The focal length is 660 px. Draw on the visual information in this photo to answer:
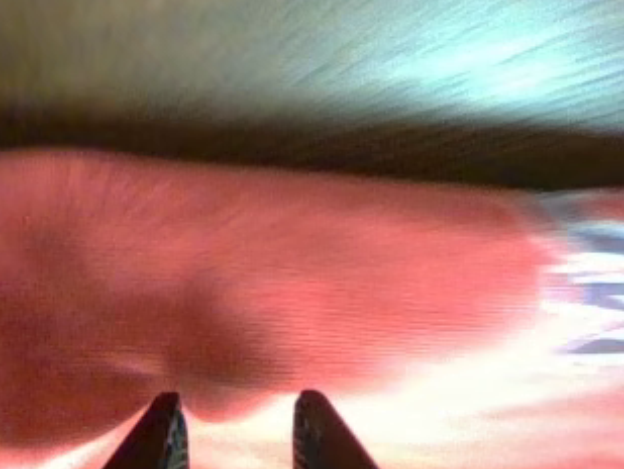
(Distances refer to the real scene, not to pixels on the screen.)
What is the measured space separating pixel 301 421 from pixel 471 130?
0.07 meters

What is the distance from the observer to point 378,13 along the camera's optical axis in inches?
4.33

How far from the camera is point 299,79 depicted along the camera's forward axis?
11.1cm

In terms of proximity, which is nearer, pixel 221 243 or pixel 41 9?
pixel 41 9

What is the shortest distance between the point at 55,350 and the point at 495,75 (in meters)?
0.09

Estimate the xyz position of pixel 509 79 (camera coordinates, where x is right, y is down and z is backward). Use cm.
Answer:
(3.8, -3.0, -12.8)

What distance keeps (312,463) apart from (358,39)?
0.07 m

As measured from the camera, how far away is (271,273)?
0.12 metres

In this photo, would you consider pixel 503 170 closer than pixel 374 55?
No

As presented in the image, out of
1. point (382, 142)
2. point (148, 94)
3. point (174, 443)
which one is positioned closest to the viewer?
point (174, 443)

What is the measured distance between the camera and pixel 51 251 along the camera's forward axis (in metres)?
0.10

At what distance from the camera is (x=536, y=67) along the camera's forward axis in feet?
0.42

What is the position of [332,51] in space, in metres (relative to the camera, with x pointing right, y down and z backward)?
(0.003, -0.031, -0.111)

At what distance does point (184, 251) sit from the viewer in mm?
109

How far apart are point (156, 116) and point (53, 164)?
0.060 feet

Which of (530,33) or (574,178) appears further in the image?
(574,178)

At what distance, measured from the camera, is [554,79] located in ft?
0.43

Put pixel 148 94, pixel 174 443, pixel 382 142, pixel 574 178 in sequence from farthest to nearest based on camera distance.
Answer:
pixel 574 178 > pixel 382 142 > pixel 148 94 > pixel 174 443

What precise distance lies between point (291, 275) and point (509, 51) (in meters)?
0.06

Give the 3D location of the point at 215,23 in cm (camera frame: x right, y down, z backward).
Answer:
(-1.5, -3.3, -10.0)

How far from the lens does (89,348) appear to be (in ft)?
0.36

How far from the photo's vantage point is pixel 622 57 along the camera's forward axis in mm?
135
